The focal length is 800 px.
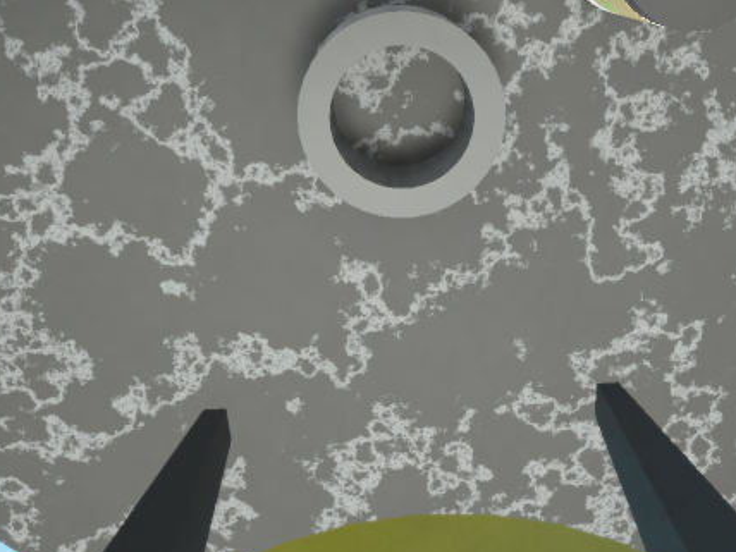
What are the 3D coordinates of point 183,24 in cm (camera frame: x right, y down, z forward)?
(-10.2, -13.9, 44.0)

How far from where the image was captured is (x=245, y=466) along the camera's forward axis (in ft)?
1.814

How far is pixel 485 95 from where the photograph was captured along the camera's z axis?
0.407 metres

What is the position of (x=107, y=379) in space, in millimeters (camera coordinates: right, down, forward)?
(-166, 66, 526)

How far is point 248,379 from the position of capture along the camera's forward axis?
0.527 m

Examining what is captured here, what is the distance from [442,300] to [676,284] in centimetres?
15.1

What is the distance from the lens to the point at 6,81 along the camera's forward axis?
0.453m

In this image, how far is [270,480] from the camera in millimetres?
557

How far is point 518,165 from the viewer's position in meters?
0.471

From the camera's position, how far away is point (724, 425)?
54.2cm

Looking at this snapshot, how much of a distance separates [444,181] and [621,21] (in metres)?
0.140

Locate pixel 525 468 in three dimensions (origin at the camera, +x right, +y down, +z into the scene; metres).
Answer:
(0.110, 0.134, 0.555)

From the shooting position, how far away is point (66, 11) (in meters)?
0.438

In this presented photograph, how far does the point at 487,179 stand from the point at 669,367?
183 millimetres

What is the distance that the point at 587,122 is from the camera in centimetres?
46.0
